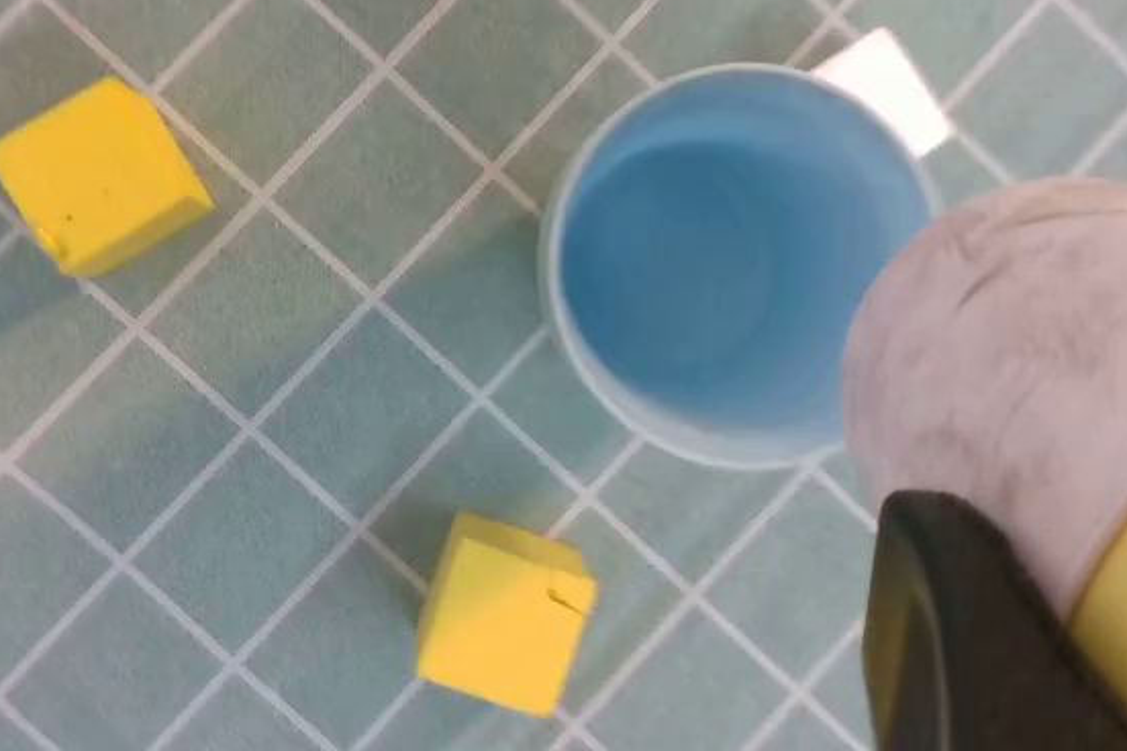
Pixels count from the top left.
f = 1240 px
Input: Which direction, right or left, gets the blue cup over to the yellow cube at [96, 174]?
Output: left
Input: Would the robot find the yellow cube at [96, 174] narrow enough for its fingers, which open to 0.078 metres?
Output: yep
